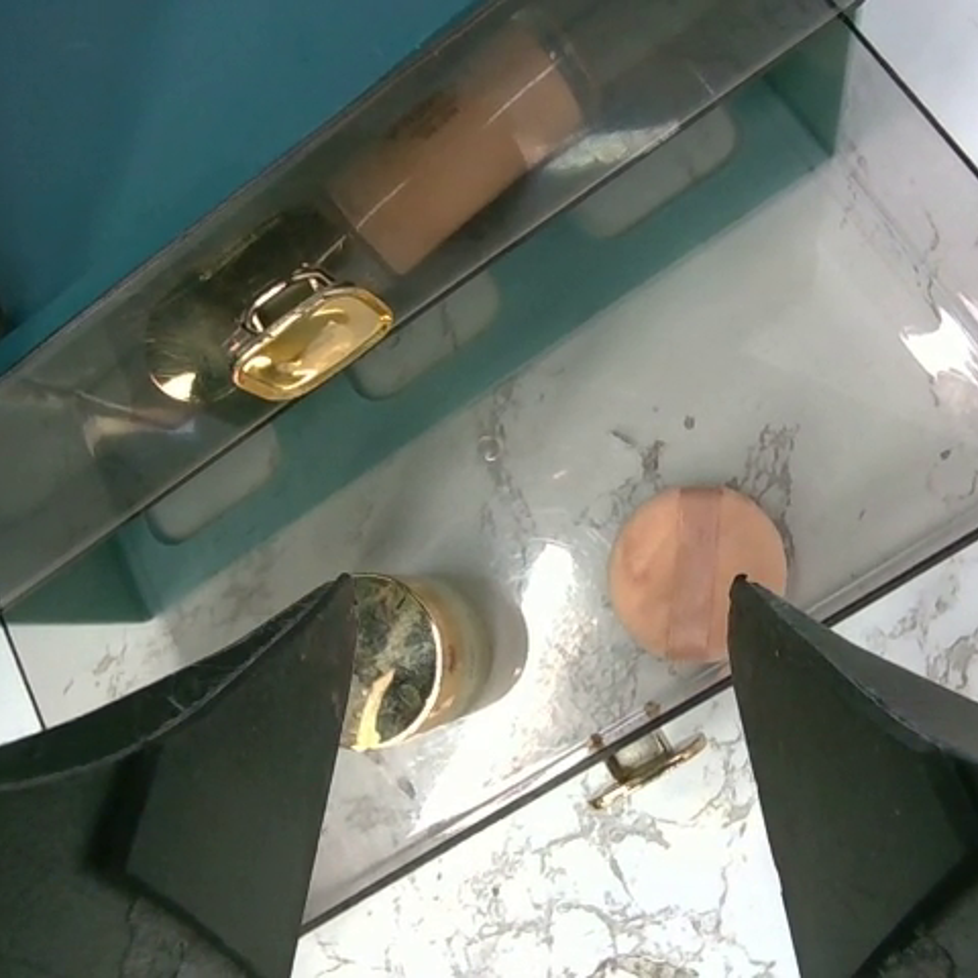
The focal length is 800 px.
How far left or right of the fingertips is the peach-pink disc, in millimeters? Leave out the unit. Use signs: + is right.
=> 50
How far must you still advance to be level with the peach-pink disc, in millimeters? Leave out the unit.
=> 68
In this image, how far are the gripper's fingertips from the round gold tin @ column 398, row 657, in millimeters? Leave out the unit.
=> 113
